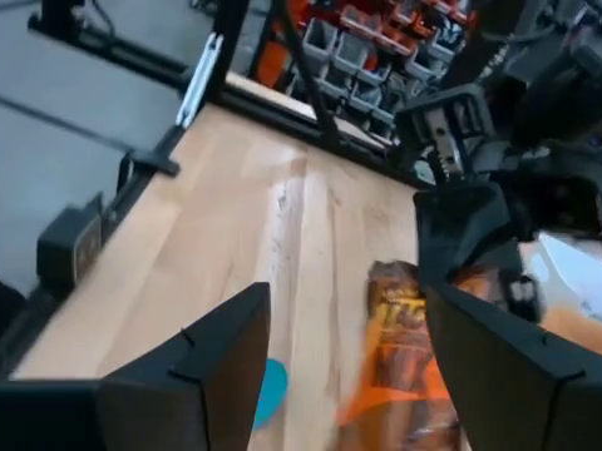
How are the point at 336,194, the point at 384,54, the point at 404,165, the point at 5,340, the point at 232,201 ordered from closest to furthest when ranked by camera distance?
1. the point at 5,340
2. the point at 232,201
3. the point at 336,194
4. the point at 404,165
5. the point at 384,54

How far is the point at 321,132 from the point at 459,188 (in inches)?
18.62

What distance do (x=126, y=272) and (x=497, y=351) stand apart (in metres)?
0.34

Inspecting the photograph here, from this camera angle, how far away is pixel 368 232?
0.57 meters

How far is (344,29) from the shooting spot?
2.22m

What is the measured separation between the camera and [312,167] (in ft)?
2.15

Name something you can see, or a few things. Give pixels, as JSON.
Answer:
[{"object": "packet", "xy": [400, 357]}]

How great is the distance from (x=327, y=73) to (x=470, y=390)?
2.34m

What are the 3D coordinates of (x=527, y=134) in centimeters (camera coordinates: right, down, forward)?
(17.0, -6.8, 29.9)

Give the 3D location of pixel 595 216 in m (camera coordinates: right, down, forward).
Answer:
(0.182, -0.006, 0.245)

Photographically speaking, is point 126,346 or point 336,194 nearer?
point 126,346

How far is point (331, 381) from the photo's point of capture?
0.35 metres

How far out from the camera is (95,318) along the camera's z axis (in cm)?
31.3

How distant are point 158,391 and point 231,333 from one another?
0.093 ft

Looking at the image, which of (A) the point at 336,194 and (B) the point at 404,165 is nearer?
(A) the point at 336,194

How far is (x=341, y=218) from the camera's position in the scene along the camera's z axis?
570 mm

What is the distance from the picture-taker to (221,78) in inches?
25.82

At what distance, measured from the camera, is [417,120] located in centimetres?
26.6
